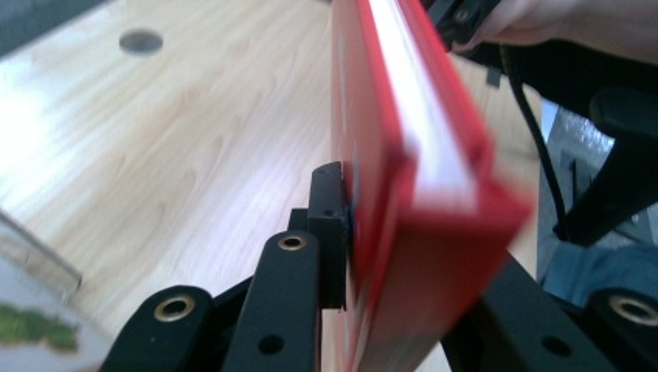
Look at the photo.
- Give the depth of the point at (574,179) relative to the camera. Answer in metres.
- It's about 1.407 metres away.
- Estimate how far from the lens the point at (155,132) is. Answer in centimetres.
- I'd estimate 34.3 centimetres.
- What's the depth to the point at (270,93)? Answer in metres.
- It's roughly 0.406 metres from the lens.
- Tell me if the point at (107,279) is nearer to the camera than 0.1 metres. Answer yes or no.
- no
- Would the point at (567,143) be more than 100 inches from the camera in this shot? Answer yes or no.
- no
